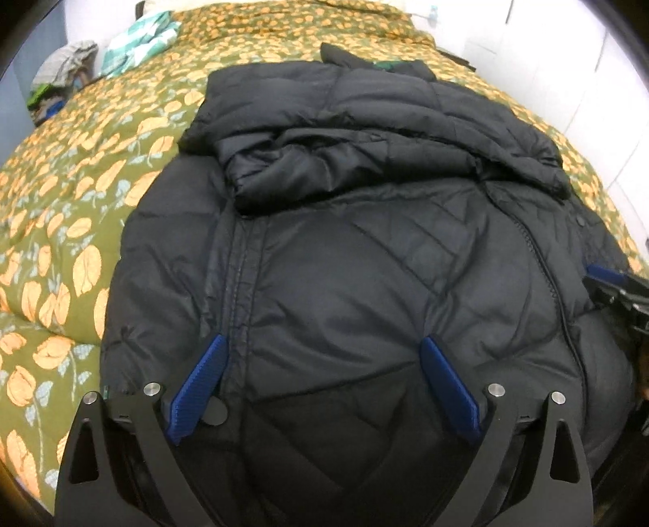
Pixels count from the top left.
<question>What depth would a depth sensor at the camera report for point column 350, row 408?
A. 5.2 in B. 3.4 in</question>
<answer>B</answer>
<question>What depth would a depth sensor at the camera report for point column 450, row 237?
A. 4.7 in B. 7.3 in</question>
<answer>A</answer>
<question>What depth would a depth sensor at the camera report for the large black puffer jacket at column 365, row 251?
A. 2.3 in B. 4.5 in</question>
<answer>B</answer>
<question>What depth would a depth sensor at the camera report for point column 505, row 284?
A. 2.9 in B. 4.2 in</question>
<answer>B</answer>
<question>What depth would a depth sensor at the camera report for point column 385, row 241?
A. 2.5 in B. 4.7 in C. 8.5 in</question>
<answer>B</answer>
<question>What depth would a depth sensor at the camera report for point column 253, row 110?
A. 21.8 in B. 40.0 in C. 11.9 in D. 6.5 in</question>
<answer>D</answer>
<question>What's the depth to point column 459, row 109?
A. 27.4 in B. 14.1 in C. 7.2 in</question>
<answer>C</answer>
